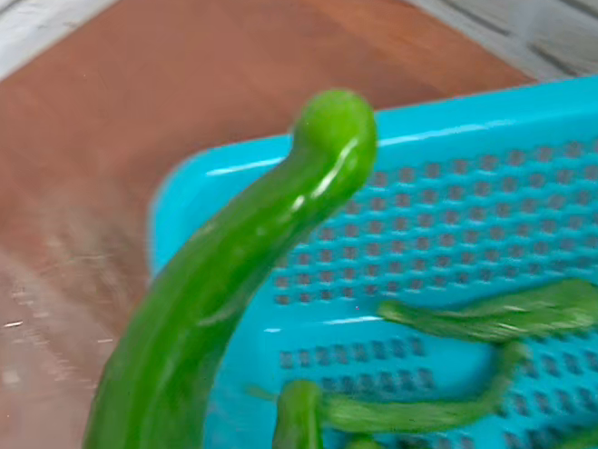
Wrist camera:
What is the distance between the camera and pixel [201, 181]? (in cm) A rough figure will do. Approximately 25 centimeters.
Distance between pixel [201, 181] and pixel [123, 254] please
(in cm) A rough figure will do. Approximately 13 centimeters.
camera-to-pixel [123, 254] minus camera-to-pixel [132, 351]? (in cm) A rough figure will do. Approximately 27 centimeters.
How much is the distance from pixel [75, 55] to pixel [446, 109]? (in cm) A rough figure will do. Approximately 31 centimeters.
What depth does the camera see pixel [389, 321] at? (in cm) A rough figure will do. Approximately 33 centimeters.
